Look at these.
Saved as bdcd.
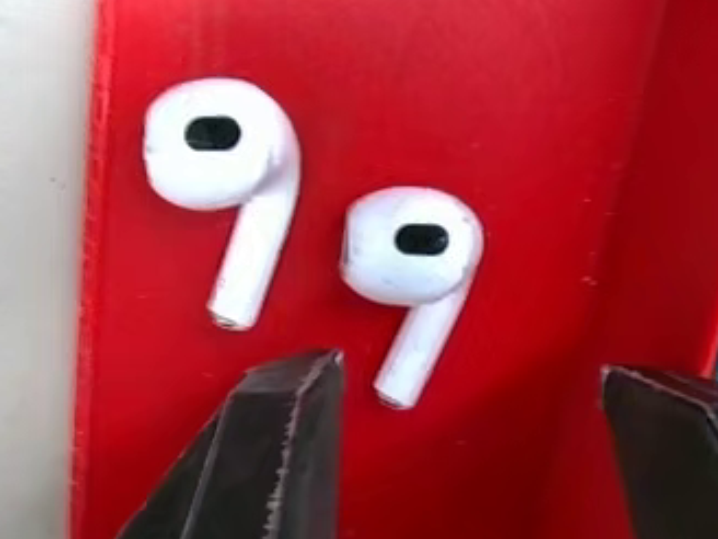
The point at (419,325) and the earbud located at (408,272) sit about 0.010 m from each other.
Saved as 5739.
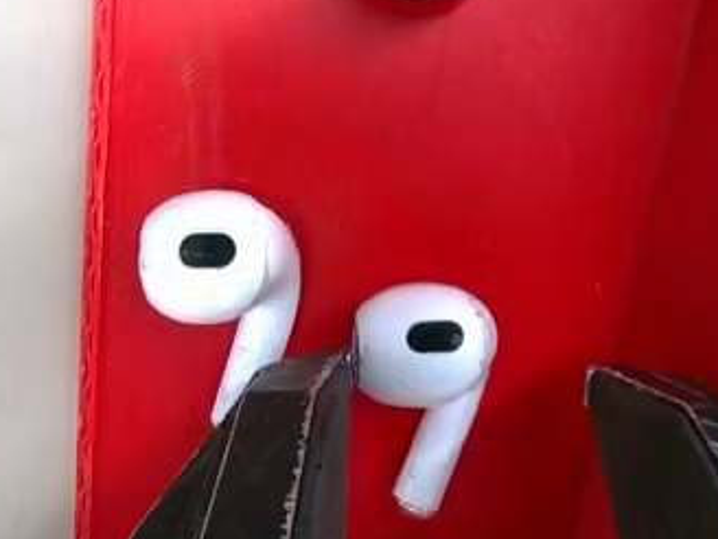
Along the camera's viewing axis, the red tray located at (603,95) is 0.105 m out.
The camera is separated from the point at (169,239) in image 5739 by 0.095 m.
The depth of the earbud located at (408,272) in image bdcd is 0.109 m.
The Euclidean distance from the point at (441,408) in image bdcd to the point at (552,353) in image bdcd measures 0.018 m.
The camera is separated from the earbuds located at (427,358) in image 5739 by 0.103 m.
